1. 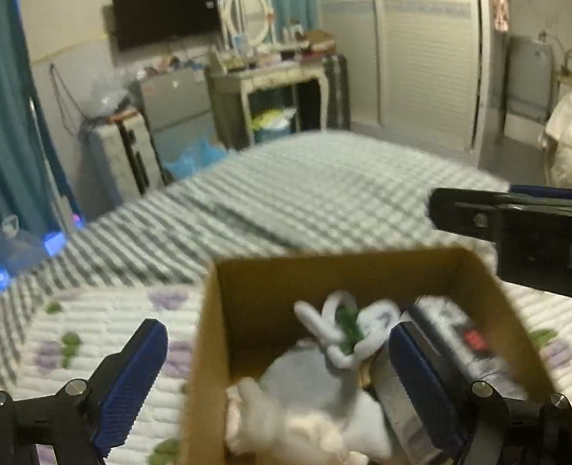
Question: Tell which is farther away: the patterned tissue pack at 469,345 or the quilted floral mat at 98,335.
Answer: the quilted floral mat

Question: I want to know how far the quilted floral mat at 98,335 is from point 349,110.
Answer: about 253.3 centimetres

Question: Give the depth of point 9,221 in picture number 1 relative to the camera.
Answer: about 105.1 centimetres

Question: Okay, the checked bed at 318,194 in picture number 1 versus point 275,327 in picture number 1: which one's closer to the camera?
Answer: point 275,327 in picture number 1

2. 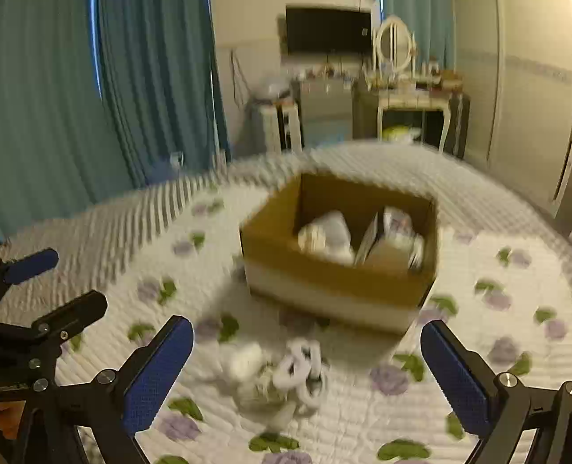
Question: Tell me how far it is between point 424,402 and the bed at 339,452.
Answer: about 10.3 centimetres

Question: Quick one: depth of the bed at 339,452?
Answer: about 19.5 centimetres

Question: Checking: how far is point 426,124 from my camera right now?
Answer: about 223.2 centimetres

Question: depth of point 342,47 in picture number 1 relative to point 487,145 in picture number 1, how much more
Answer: about 30.3 centimetres

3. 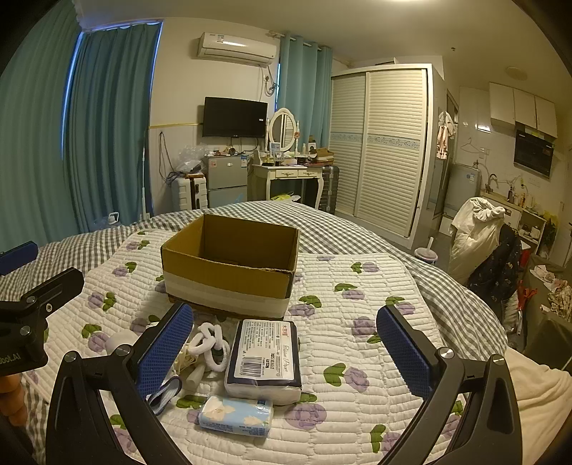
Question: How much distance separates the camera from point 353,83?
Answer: about 219.8 centimetres

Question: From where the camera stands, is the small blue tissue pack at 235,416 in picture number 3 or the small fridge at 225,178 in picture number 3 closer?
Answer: the small blue tissue pack

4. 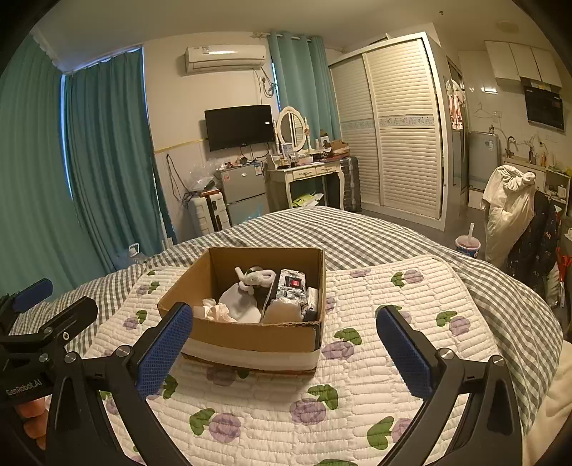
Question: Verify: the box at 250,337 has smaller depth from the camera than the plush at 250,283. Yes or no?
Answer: yes

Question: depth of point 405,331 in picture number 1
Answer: about 9.7 centimetres

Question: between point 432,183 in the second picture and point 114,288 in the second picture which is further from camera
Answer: point 432,183 in the second picture

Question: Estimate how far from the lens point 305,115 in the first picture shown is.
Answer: about 240.3 centimetres

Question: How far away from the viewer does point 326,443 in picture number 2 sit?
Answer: about 20.8 centimetres

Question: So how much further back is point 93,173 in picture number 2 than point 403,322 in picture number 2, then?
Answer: about 115.5 centimetres

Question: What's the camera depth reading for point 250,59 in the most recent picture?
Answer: about 175.8 centimetres

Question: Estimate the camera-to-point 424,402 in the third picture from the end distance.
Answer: about 21.8 centimetres

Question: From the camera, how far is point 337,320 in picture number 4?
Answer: about 35.2 centimetres

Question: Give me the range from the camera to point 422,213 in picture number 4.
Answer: about 203.0 centimetres

